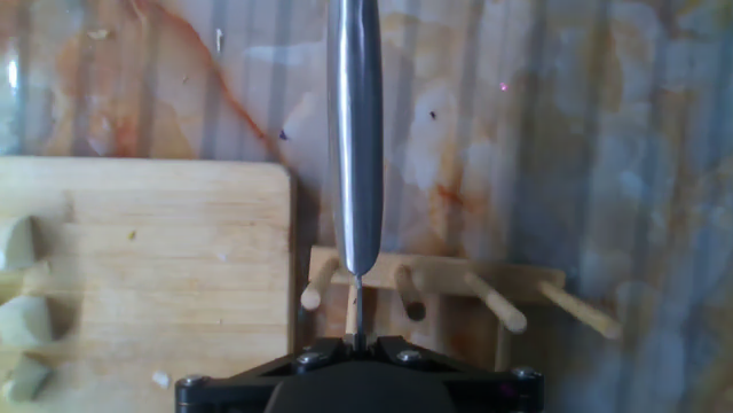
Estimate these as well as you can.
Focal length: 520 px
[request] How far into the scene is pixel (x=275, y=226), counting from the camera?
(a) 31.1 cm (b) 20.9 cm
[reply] (a)
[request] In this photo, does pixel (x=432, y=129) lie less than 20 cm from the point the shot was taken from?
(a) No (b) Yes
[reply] (a)
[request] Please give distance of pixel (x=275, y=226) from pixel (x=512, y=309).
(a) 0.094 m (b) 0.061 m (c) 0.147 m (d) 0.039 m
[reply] (c)
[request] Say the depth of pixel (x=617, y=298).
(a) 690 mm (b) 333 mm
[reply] (b)
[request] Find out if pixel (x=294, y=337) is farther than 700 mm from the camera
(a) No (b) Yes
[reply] (a)
